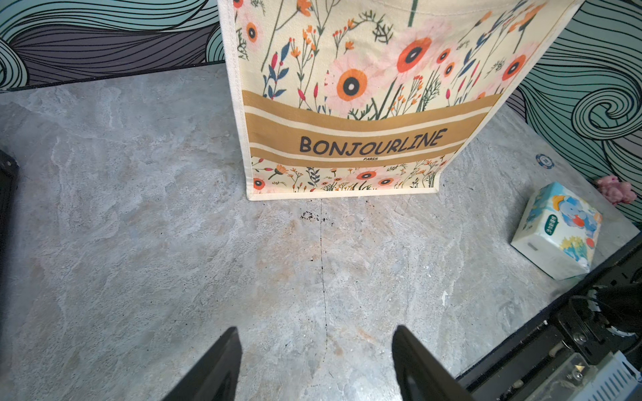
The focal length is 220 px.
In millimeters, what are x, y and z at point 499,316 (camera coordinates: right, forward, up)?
(287, 352, -164)

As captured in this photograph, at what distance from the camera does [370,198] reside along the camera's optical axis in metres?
0.42

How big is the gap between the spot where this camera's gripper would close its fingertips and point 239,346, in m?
0.03

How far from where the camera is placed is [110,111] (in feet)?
1.38

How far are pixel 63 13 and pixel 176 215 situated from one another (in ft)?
1.32

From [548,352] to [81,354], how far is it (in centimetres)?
63.5

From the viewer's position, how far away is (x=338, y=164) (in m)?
0.34

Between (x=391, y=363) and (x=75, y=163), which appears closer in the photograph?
(x=391, y=363)

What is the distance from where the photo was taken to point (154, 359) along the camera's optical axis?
0.895ft

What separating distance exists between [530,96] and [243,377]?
0.91m

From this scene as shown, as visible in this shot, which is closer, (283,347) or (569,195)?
(283,347)

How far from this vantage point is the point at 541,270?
399 mm

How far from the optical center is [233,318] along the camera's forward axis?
303 millimetres

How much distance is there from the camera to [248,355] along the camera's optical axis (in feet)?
0.94

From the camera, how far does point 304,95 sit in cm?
23.6

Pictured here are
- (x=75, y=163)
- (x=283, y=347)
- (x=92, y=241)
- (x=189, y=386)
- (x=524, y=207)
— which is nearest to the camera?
(x=189, y=386)

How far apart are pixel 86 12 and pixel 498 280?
850 mm

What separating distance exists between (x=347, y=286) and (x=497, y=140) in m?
0.51

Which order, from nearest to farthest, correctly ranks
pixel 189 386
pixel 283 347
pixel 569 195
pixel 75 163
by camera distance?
pixel 189 386, pixel 283 347, pixel 75 163, pixel 569 195

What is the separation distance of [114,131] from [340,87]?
424mm

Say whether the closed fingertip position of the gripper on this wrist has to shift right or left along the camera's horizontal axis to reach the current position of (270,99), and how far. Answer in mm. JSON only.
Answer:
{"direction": "left", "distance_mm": 49}

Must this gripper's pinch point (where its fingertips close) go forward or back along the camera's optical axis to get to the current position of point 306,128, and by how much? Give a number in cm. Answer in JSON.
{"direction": "forward", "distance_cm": 17.7}

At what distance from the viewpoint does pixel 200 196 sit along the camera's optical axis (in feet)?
1.22

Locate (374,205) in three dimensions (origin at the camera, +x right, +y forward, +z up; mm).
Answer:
(105, 411, -1)

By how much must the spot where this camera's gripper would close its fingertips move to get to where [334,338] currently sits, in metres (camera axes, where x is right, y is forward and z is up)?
(0.024, 0.213, -0.121)

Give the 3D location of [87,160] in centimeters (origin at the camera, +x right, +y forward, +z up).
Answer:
(-38.1, 37.3, 6.9)

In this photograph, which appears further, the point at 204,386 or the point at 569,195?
the point at 569,195
